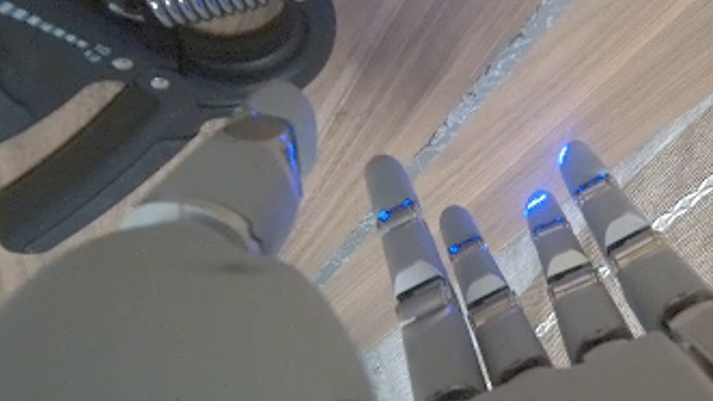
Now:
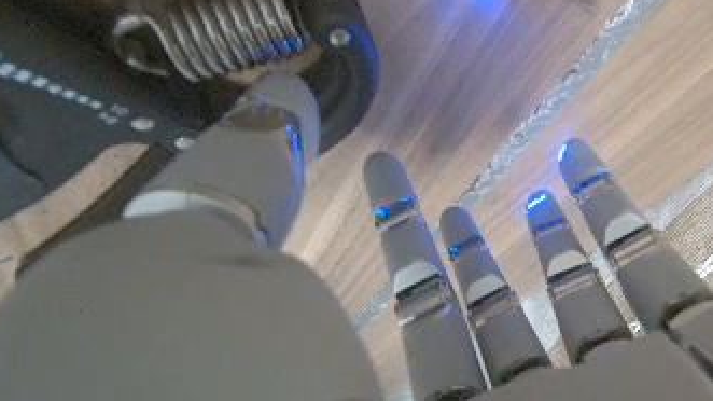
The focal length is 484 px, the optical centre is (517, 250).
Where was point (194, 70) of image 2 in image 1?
[170, 16]
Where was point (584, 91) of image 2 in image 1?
[532, 55]
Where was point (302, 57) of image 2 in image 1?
[266, 9]
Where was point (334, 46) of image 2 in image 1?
[295, 0]
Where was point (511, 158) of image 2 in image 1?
[465, 117]
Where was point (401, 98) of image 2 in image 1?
[359, 53]
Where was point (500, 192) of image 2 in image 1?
[458, 149]
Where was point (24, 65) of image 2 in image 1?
[21, 5]
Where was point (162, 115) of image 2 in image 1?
[140, 56]
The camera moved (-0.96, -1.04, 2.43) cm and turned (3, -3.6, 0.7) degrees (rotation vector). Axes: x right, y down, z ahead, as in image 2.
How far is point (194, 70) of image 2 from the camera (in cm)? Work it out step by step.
Same point in image 1: (170, 16)
Lens distortion: small, but non-square pixels can throw off triangulation
Depth ≈ 11.5 cm
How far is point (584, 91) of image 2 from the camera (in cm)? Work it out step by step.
Same point in image 1: (532, 55)
Lens distortion: small, but non-square pixels can throw off triangulation
Depth ≈ 23.3 cm
